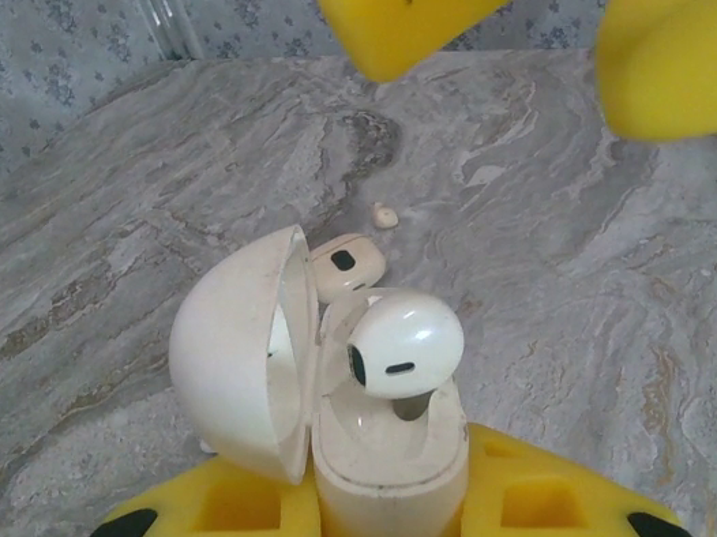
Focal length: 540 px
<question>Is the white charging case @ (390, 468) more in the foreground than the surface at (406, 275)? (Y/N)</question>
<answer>Y.</answer>
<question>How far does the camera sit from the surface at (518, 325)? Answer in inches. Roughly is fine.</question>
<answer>12</answer>
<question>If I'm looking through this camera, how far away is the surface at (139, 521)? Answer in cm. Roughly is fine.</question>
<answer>6</answer>
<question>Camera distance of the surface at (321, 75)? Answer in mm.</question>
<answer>600</answer>
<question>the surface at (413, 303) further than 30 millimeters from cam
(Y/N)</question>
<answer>Y.</answer>
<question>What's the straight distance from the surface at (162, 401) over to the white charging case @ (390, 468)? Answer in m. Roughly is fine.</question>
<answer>0.29</answer>
